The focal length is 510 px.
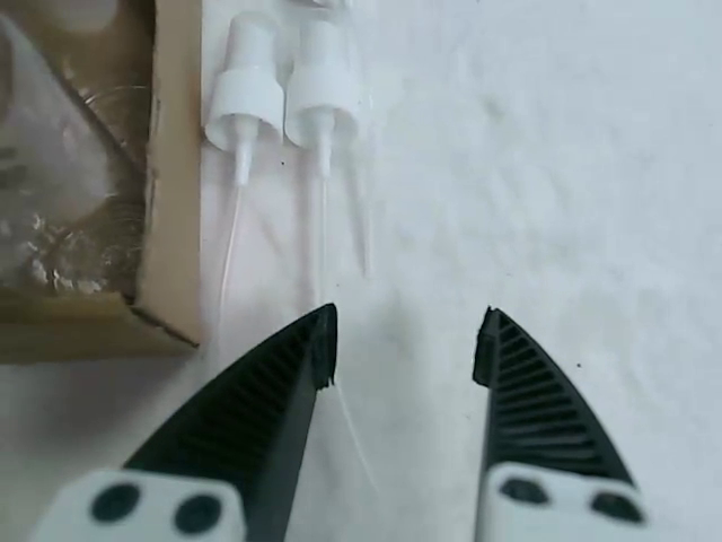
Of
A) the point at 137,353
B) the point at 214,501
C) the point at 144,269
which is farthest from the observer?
the point at 137,353

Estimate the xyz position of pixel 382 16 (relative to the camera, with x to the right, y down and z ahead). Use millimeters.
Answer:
(5, -114, 229)

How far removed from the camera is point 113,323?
124 millimetres

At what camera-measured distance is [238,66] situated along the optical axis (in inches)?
7.55

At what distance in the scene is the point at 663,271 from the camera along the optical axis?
20.3cm

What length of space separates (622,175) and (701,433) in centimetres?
10.5

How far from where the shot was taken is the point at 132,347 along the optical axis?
0.522ft

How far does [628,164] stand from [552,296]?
0.070m

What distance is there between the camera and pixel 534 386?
0.344 ft

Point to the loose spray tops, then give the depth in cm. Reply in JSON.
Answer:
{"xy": [244, 96], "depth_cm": 18.5}

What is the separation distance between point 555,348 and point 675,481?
0.061 m

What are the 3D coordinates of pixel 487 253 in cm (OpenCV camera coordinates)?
(4.6, -0.7, 20.2)

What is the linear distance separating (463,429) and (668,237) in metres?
0.115

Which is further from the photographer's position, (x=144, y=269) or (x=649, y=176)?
(x=649, y=176)

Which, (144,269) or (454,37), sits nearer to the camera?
(144,269)

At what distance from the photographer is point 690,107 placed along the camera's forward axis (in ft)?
0.750

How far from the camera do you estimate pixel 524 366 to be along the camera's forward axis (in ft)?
0.367

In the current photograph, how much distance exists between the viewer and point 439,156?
0.213 metres
